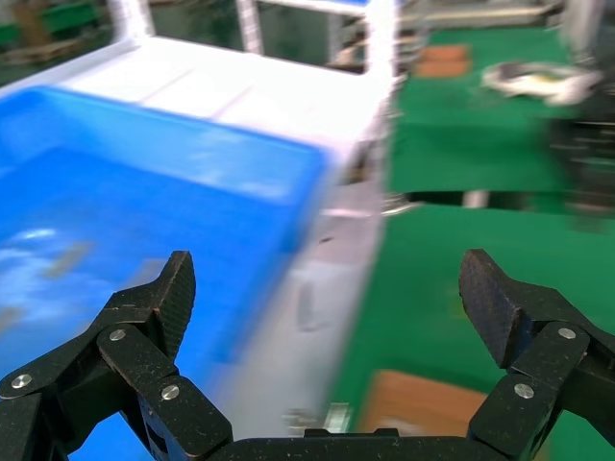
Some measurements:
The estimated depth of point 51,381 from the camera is 0.090 m.
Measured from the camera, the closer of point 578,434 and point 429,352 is point 578,434.
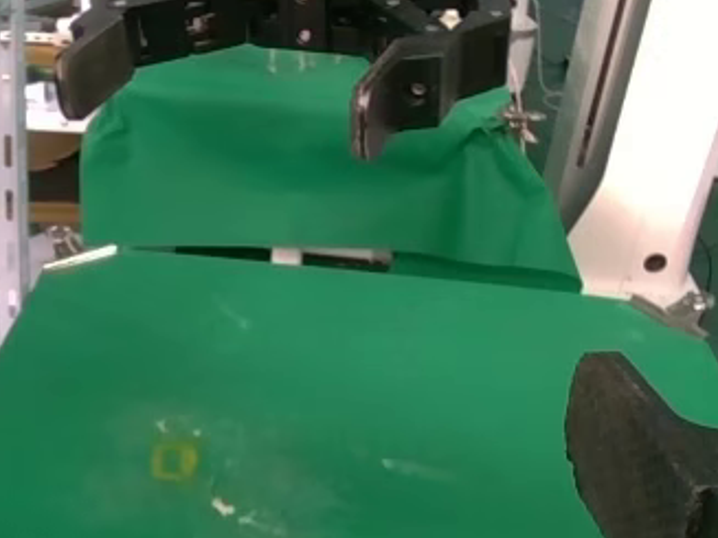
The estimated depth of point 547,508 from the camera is 0.670 m.
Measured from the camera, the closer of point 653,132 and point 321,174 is point 321,174.
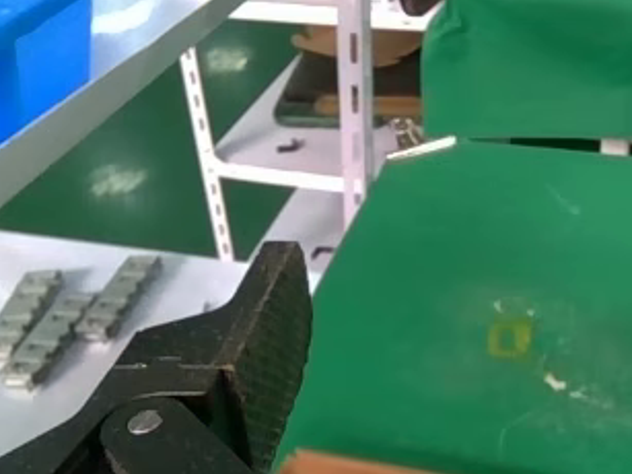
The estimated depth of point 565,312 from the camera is 0.673 m.
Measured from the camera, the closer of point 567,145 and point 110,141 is point 567,145.
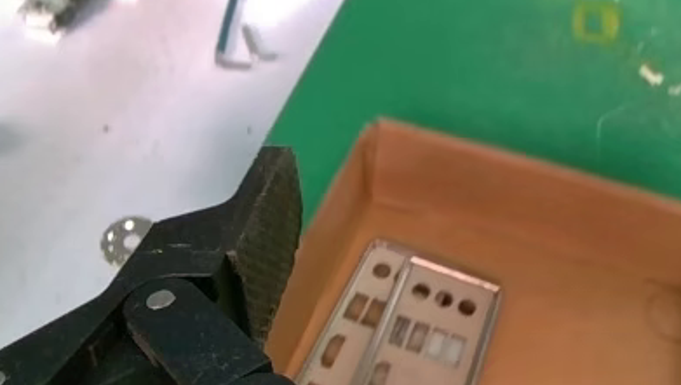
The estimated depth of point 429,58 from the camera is 0.445 m.
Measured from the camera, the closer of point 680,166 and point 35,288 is point 680,166.
